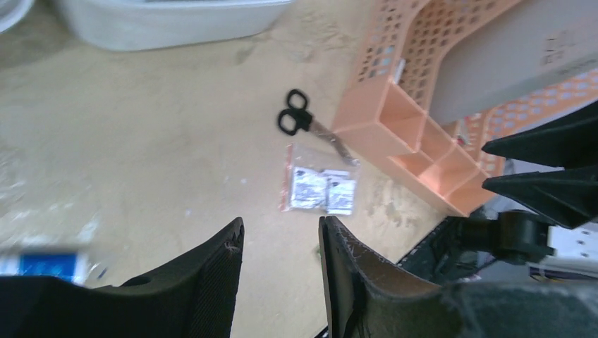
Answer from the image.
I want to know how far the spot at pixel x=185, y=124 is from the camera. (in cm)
32.2 cm
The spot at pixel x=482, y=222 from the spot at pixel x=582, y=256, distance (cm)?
14.3 cm
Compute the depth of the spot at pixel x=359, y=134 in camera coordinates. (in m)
0.409 m
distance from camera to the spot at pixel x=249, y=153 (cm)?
36.2 cm
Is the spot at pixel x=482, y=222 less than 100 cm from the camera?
yep
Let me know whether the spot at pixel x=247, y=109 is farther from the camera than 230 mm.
yep
